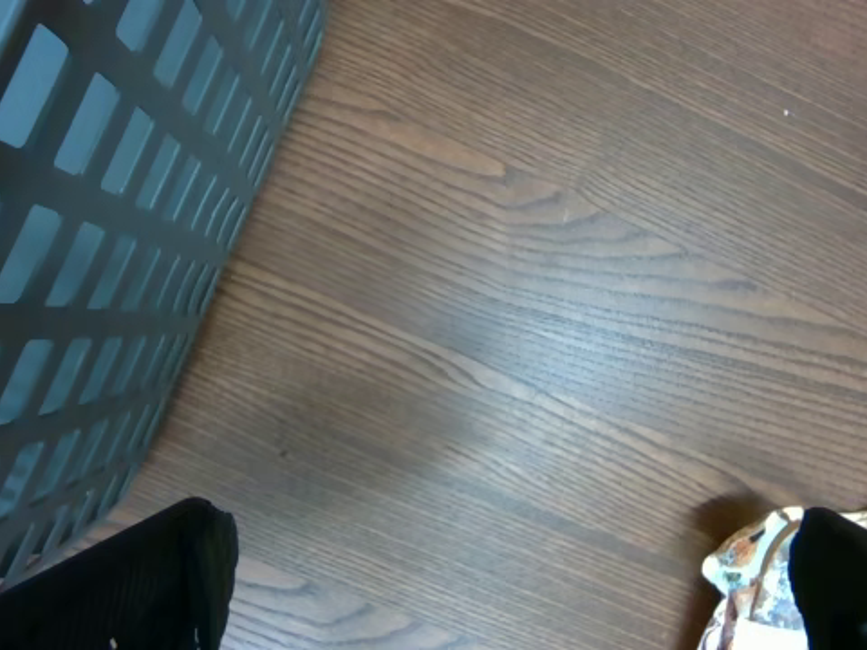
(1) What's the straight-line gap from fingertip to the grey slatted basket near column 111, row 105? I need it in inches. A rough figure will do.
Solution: 6 in
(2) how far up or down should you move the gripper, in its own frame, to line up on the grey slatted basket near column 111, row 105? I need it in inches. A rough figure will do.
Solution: up 2 in
